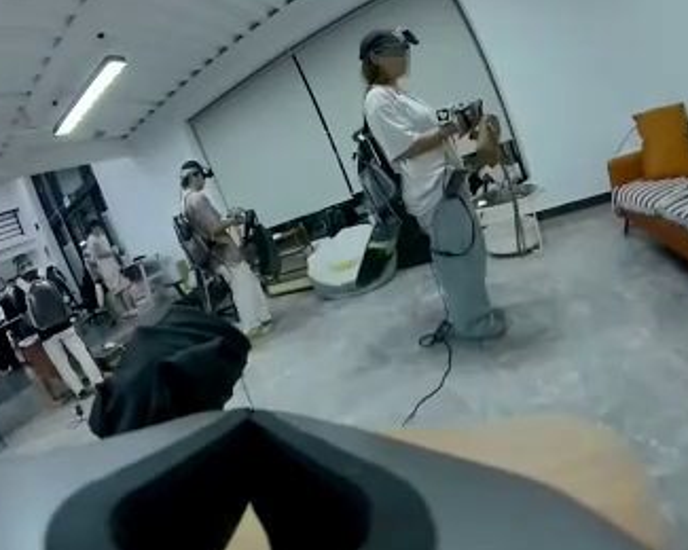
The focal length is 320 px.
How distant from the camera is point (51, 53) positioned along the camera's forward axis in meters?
1.414

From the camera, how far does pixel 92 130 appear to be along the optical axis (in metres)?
2.916

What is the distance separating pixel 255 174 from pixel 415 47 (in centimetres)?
224.7

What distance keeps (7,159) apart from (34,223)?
236.5cm

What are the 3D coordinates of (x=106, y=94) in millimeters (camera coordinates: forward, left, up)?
(2406, 2338, 1896)

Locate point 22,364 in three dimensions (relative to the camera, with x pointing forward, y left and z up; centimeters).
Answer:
(304.8, 445.7, -140.7)

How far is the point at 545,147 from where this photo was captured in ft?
8.621

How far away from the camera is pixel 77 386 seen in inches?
92.41

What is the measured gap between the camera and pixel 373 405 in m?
1.475

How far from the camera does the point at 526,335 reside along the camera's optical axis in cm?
155.1

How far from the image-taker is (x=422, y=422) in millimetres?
1289

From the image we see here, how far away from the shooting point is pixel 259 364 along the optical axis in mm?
2185

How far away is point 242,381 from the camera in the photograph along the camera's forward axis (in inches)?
79.12

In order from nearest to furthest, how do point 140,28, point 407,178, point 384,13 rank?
point 407,178, point 140,28, point 384,13

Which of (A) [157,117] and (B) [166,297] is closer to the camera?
(A) [157,117]

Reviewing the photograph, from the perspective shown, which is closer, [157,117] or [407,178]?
[407,178]

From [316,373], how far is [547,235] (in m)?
2.087

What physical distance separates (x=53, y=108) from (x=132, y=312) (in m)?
2.987

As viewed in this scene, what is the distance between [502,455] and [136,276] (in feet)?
15.383

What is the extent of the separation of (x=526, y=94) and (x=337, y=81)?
69.94 inches

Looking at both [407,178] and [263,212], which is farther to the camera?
[263,212]

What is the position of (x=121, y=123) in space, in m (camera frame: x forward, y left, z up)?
(3.253, 2.809, 2.012)

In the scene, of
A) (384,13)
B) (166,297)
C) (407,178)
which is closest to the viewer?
(407,178)
